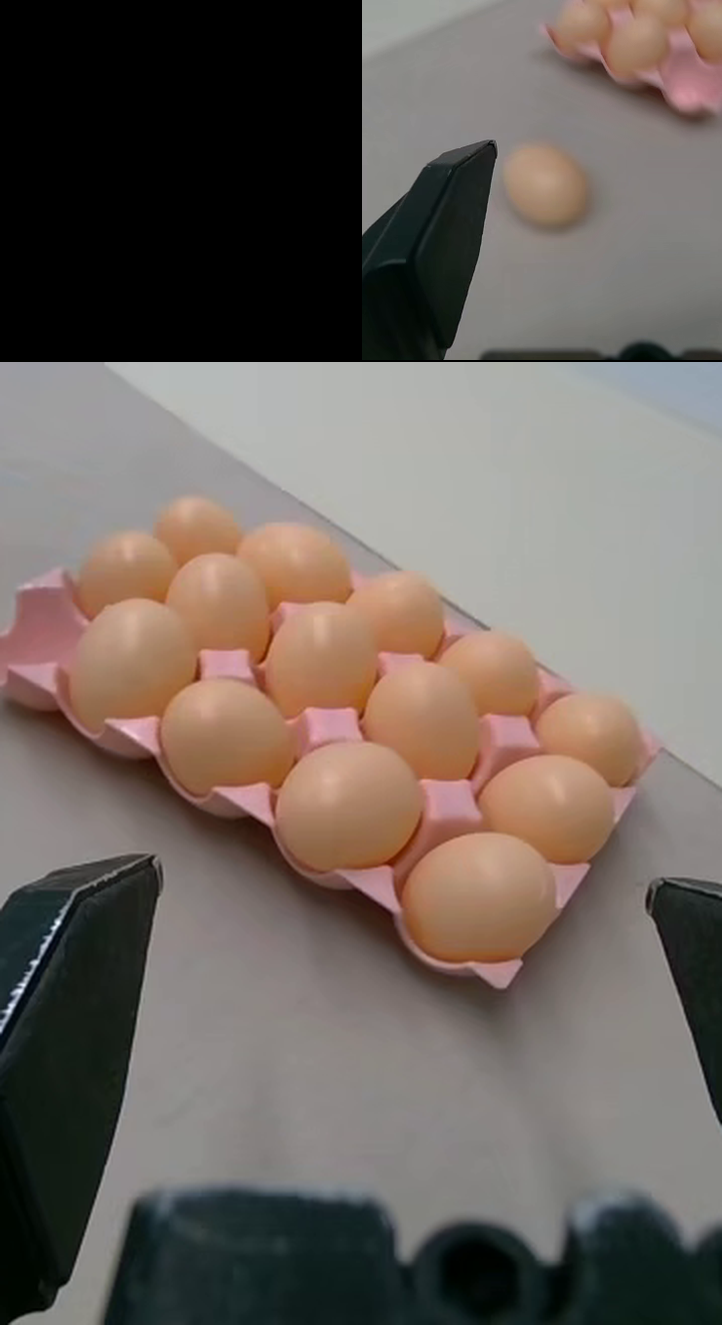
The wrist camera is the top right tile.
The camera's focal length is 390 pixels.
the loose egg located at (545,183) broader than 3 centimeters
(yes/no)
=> Yes
